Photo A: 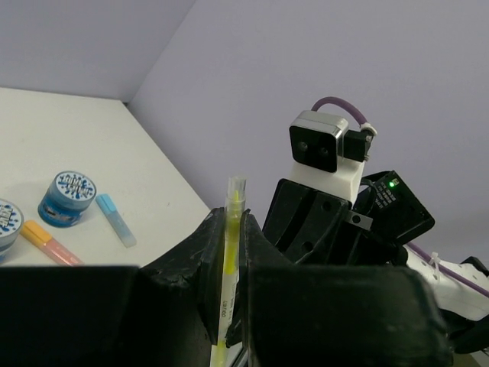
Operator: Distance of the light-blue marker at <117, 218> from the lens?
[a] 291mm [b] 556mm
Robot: [b] 556mm
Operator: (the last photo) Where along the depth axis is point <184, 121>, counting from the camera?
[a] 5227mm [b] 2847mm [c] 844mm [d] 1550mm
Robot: [c] 844mm
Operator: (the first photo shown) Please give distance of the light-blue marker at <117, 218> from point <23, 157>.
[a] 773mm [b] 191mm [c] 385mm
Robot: [b] 191mm
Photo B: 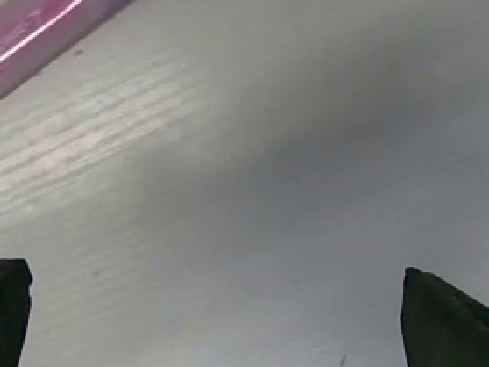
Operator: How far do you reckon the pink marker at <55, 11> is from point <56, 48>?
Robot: 14mm
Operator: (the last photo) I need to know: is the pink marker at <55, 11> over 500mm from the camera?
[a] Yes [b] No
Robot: [b] No
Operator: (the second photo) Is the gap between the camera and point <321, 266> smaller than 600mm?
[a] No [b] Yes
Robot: [b] Yes
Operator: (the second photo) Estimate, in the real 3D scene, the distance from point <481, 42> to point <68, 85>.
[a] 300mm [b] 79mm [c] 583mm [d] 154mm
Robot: [d] 154mm
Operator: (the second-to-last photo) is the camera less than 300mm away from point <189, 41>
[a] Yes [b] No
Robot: [b] No
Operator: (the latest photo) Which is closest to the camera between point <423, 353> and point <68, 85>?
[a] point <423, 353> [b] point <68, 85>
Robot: [a] point <423, 353>
